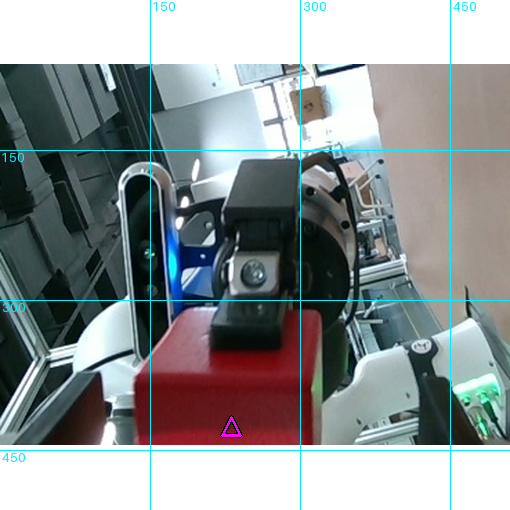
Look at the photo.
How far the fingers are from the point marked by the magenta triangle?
1.6 cm.
